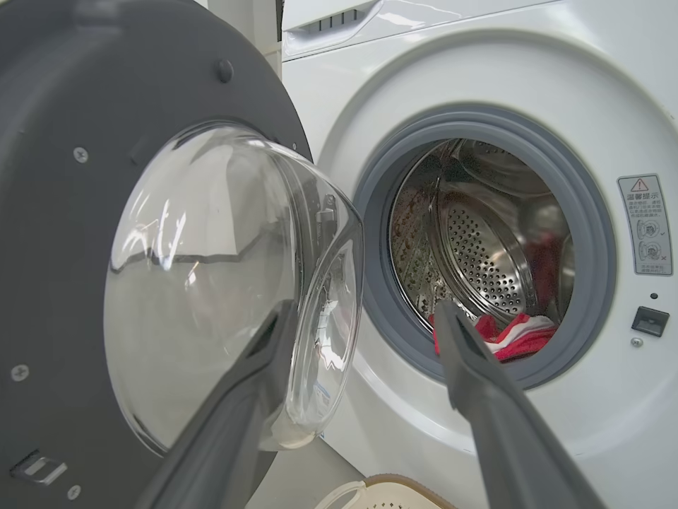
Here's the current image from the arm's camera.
If you measured straight from the surface at (222, 322) to the surface at (212, 56) with a ruler, what would you get in inches? No need to be exact.

It comes to 8 inches.

If you measured straight from the surface at (407, 131) to the surface at (623, 445) with a ruler, what would you get in inches? No need to be exact.

It comes to 16 inches.

If you measured straight from the surface at (486, 163) to the surface at (573, 411) with a ruler, what would you get in inches? No need to be exact.

It comes to 21 inches.

How much farther from the viewer is the surface at (390, 466) than the surface at (573, 411) in inches? No need to be exact.

9 inches, approximately.

depth of the surface at (623, 445)
Answer in inches. No need to be exact.

11 inches from the camera.

Estimate the camera's range to the surface at (222, 322). Answer in inches. No need to be exact.

Maybe 10 inches.

How far is the surface at (486, 163) from where the picture was taken in inches? No need to be exact.

I'd say 28 inches.

Compute the depth difference, the surface at (407, 131) minus the surface at (212, 56). Answer in inches. No need to be exact.

Close to 6 inches.

